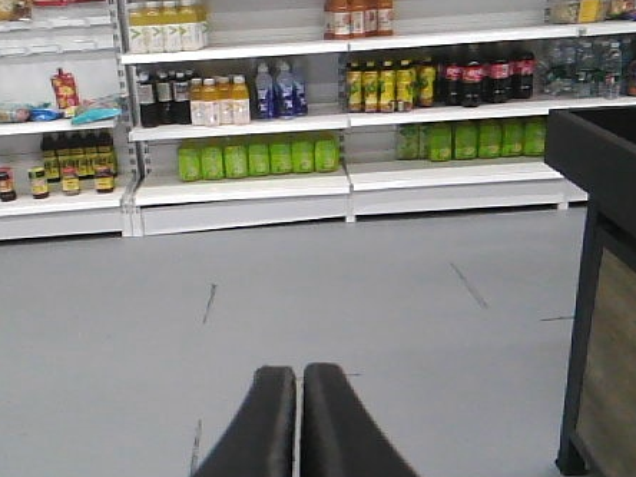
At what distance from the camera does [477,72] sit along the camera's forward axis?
2878 millimetres

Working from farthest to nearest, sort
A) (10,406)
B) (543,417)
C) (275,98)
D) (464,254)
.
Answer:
(275,98) → (464,254) → (10,406) → (543,417)

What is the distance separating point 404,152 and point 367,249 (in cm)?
71.0

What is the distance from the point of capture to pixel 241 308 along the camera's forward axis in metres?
2.24

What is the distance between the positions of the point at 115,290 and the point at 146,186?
709 mm

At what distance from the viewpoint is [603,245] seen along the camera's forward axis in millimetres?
1262

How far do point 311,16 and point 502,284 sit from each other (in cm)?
141.9

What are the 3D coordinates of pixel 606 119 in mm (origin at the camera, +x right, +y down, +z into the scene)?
(509, -211, 1283)

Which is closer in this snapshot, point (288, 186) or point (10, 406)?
point (10, 406)

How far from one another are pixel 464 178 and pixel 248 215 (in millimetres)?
902

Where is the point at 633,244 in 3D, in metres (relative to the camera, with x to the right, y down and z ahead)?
(0.502, 0.009, 1.156)

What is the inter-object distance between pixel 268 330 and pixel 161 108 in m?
1.23

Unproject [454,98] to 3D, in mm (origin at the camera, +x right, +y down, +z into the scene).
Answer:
(560, -579, 2952)

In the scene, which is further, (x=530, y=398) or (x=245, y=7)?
(x=245, y=7)

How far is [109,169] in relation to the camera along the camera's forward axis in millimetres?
2992

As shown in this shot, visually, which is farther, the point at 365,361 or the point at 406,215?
the point at 406,215

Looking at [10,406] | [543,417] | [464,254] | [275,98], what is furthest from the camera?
[275,98]

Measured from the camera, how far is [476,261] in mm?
2510

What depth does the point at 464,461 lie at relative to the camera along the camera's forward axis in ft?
4.98

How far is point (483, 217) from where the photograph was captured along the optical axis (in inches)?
115.70

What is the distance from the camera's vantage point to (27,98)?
3.05m

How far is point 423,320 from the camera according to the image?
2.12 m

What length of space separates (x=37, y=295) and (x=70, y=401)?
0.72 metres
